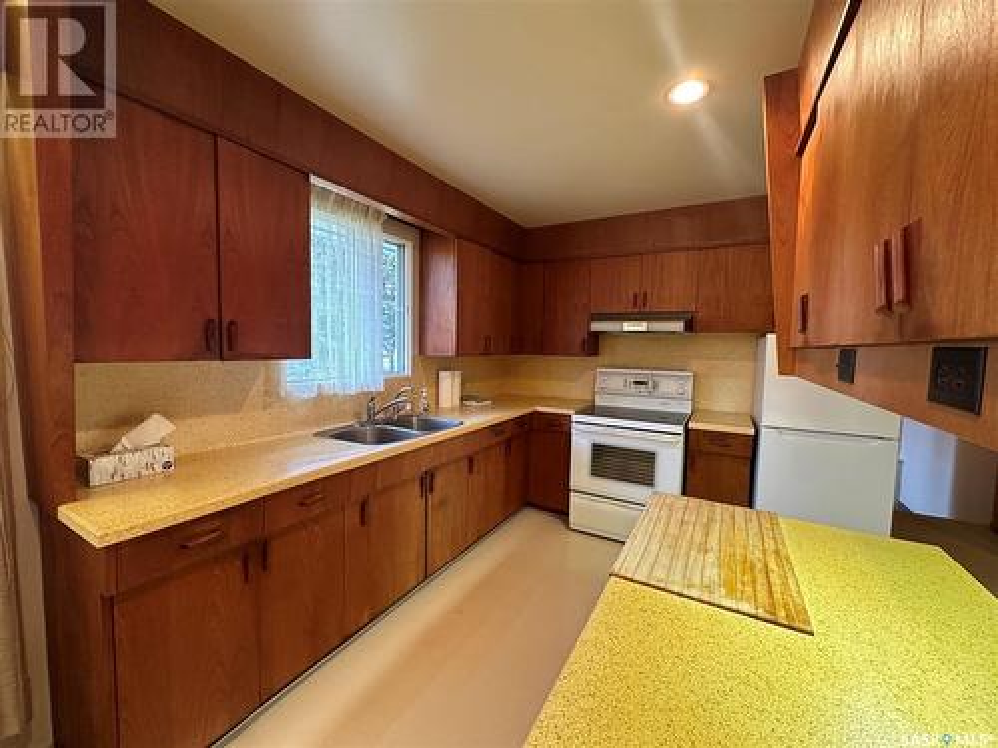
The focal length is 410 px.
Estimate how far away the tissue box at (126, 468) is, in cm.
140.8
